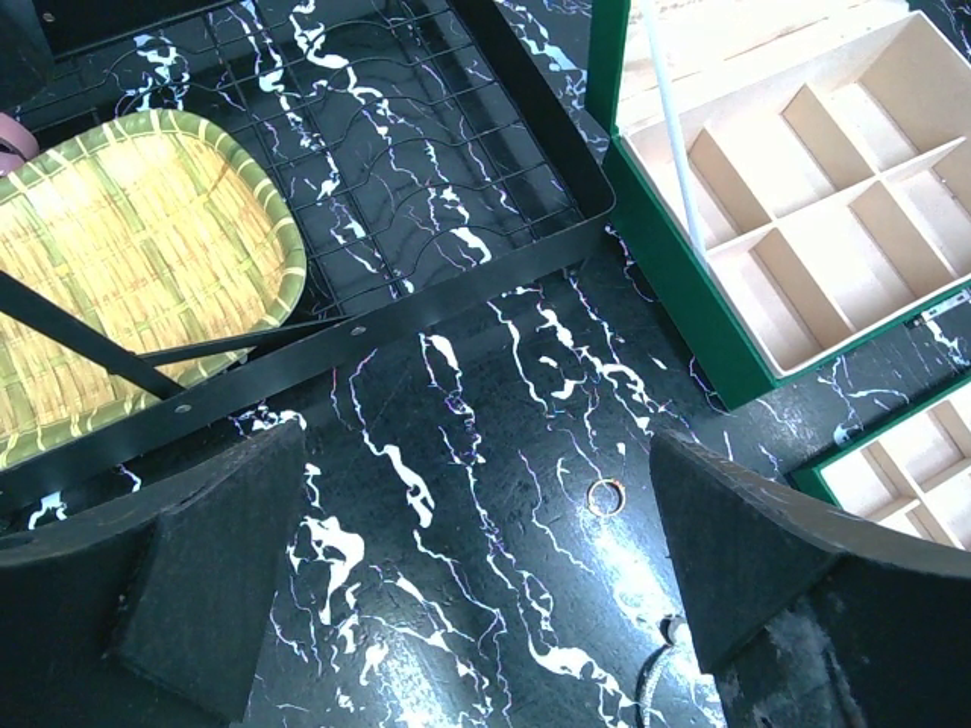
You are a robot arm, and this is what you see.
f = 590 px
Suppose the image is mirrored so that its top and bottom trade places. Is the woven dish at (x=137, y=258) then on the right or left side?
left
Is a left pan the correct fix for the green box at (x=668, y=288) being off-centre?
no
